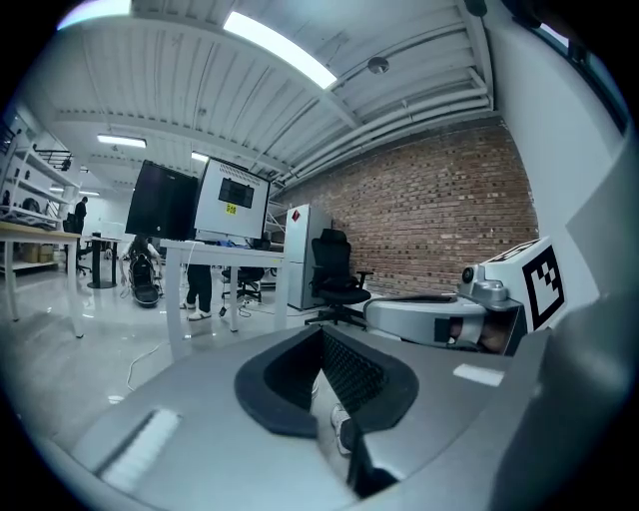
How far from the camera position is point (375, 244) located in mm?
1903

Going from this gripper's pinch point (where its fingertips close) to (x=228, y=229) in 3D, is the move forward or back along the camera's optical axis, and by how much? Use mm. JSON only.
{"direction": "forward", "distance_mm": 645}

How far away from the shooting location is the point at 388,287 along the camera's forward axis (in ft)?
5.603

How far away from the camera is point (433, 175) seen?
54.51 inches

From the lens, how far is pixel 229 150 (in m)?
2.331

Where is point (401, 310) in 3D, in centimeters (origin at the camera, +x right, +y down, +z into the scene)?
(6.8, 4.7, 10.7)

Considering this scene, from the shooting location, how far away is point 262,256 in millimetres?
659

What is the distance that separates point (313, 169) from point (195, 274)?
2628 millimetres

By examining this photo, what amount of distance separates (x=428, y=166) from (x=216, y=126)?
3348 mm

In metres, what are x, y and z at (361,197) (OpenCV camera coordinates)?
(0.668, -0.823, 2.122)

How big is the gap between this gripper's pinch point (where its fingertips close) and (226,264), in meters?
0.565

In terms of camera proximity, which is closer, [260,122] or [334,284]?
[334,284]

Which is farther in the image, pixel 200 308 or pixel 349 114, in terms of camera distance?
pixel 349 114

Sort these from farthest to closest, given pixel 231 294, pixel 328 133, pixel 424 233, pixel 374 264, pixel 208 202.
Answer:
pixel 328 133 > pixel 374 264 > pixel 424 233 > pixel 231 294 > pixel 208 202

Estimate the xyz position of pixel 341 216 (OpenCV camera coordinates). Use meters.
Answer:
(0.398, -0.580, 2.358)

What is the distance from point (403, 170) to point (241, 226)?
2015 mm

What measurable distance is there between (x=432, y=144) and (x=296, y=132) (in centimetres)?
213.3

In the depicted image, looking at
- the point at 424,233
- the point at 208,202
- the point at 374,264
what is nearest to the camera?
the point at 208,202

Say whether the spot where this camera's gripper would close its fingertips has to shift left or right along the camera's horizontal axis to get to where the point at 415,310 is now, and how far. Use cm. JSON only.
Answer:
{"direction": "right", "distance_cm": 6.9}

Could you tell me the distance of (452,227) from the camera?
1246mm

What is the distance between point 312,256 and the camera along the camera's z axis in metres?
2.057

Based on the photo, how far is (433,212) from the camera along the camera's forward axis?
4.596 feet

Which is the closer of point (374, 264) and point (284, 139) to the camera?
point (374, 264)

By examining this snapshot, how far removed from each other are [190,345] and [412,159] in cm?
301.2

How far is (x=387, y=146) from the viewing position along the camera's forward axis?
183.5cm

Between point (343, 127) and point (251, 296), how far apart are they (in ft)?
10.361

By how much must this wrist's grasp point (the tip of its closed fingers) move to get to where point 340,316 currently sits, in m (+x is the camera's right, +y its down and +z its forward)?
(0.248, 0.647, 1.424)
